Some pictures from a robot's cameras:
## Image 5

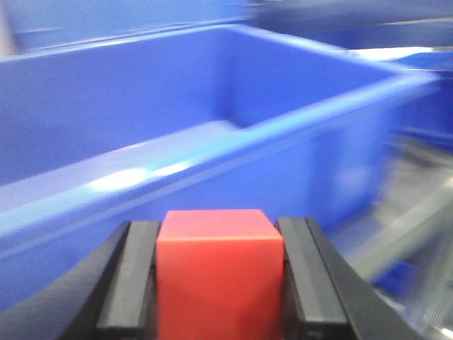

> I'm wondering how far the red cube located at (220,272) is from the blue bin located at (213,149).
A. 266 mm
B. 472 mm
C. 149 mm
C
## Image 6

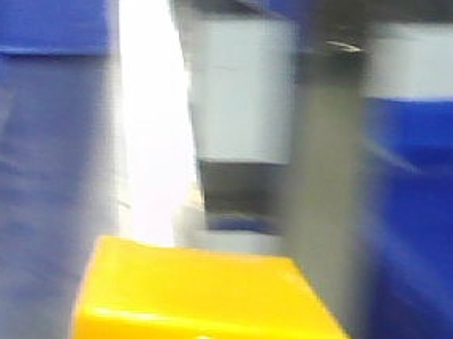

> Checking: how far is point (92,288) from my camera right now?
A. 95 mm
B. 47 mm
A
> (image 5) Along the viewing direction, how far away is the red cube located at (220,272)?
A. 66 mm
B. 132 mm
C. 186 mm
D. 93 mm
D
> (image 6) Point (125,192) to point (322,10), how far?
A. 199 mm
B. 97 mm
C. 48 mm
A
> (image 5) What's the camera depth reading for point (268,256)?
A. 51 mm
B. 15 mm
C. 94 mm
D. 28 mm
C
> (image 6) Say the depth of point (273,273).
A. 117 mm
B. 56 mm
A
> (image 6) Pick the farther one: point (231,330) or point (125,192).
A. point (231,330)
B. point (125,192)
B
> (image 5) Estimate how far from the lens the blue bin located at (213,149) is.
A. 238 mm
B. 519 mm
A
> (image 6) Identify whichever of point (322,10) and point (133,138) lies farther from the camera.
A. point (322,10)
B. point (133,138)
B
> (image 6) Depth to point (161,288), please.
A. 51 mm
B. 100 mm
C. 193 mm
B
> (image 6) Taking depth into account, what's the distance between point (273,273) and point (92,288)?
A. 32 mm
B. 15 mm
A
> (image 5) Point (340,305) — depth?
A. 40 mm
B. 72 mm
B
